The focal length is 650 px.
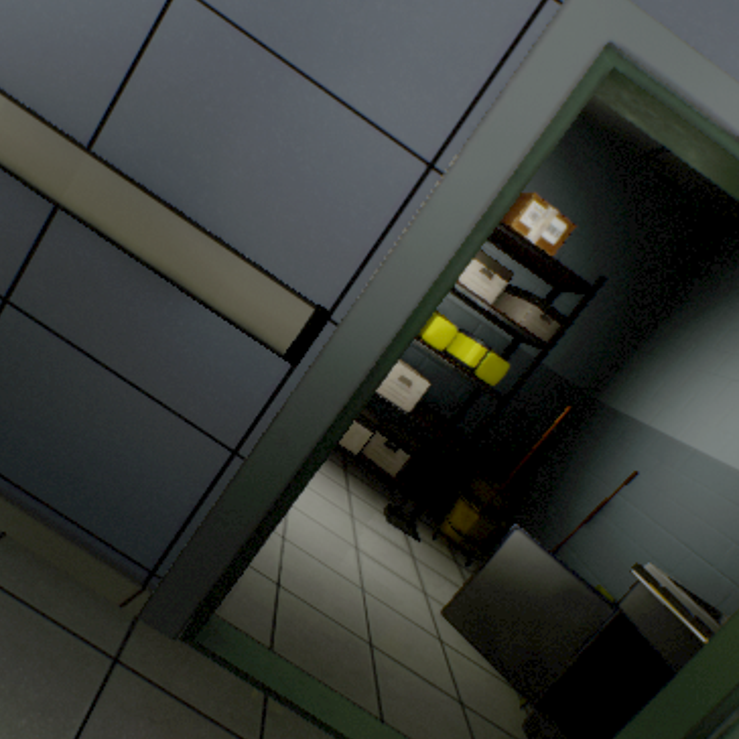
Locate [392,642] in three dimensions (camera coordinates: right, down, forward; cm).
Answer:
(9, 130, 305)

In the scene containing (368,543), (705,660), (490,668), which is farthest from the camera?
(368,543)

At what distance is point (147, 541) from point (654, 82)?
6.25ft

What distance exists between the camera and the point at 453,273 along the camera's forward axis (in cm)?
189

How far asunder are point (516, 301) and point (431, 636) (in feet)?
9.38

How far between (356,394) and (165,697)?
103cm

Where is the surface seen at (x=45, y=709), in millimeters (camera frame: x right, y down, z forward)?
(-786, 829, 1424)

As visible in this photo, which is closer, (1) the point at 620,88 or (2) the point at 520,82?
(2) the point at 520,82

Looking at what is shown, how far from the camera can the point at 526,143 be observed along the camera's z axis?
1.83 metres

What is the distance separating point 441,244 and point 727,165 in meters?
0.79

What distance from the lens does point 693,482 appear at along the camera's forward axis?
4215 mm

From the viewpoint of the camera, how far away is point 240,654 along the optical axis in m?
2.10

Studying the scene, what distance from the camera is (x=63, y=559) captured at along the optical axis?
1.91 meters

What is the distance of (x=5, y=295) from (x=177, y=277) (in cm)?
54

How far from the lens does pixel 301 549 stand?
3307 millimetres

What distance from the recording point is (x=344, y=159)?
1.82 meters

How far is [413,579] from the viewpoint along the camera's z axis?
13.2 ft

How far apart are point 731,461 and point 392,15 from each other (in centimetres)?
336

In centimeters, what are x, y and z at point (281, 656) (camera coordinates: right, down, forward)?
(-33, 106, 231)

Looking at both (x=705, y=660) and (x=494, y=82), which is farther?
(x=705, y=660)

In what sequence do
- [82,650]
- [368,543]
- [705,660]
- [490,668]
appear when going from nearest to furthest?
1. [82,650]
2. [705,660]
3. [490,668]
4. [368,543]

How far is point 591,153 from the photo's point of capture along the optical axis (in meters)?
5.61
